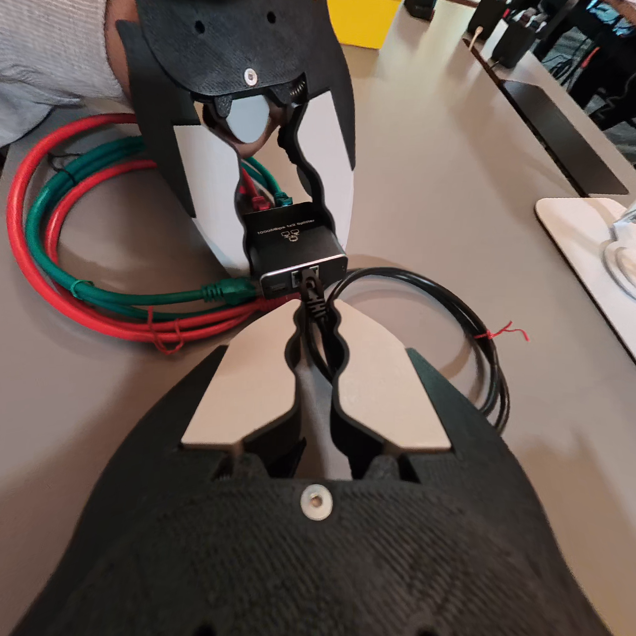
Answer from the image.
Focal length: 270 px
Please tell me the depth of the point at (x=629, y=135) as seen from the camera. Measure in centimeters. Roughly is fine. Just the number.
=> 203
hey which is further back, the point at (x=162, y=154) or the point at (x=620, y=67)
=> point at (x=620, y=67)
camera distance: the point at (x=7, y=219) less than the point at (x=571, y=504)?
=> yes
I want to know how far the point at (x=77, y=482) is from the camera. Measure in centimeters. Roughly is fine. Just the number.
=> 13
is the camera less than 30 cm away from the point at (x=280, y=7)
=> yes
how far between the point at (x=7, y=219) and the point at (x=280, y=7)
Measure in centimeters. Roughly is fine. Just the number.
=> 18
